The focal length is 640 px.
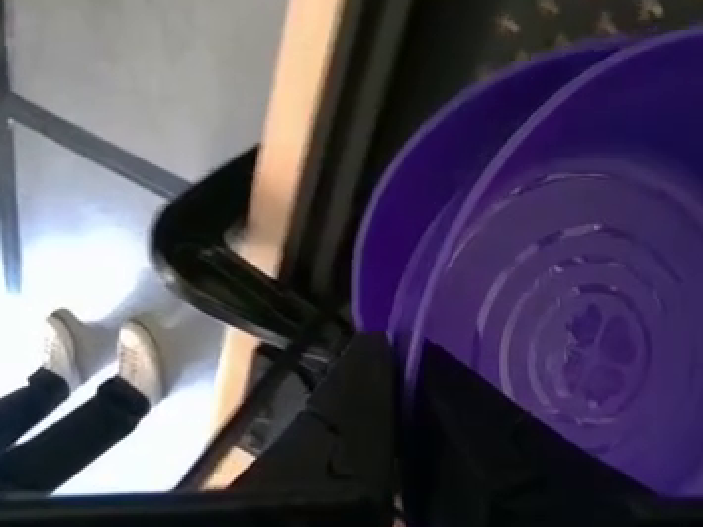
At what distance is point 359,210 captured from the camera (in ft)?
0.68

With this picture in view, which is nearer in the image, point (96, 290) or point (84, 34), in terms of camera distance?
point (84, 34)

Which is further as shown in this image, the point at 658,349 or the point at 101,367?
the point at 101,367

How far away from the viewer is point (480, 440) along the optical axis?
0.228 ft

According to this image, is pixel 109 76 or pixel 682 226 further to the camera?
pixel 109 76

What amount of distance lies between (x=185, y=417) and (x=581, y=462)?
184.4 cm

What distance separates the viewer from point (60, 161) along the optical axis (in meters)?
1.50

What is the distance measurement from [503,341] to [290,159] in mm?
99

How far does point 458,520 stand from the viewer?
2.87 inches

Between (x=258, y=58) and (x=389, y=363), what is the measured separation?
3.740 feet

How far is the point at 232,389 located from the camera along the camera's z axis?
274 mm

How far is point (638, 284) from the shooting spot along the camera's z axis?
0.481 ft

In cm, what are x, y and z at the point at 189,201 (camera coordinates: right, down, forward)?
(-6.1, -2.3, 24.0)

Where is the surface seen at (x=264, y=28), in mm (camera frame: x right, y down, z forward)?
(-154, -413, 1117)

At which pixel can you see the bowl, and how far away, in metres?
[640,284], 0.147 metres

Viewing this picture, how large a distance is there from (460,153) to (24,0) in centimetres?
147.2

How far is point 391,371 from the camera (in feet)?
0.30

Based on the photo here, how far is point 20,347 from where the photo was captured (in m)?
2.00
